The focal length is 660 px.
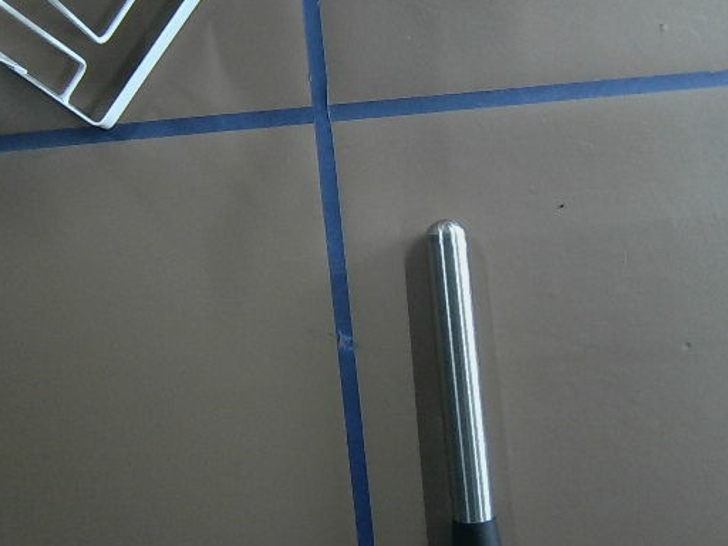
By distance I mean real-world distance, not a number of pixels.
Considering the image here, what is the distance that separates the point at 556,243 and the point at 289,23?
0.666 ft

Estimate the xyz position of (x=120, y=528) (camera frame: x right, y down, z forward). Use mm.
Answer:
(-144, 151, 399)

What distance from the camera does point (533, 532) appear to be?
0.400 m

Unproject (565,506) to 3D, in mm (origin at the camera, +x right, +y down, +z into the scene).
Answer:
(122, 142, 399)

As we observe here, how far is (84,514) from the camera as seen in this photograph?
1.307 feet

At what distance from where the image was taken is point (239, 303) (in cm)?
39.3

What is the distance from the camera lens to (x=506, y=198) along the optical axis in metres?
0.390

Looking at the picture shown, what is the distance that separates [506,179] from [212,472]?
24.6 centimetres

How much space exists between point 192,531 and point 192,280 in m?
0.149

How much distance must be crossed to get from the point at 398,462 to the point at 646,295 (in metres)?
0.180

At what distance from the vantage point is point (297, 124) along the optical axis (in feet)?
1.270

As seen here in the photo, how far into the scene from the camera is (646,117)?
15.23 inches

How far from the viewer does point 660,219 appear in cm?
38.9

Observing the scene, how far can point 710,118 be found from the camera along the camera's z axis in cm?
38.7

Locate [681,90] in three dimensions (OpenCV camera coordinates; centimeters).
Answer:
(19.0, -10.9, 38.6)

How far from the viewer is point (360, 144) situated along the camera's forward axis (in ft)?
1.273

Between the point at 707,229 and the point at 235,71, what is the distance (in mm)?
295

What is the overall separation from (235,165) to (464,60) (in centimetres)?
14.7
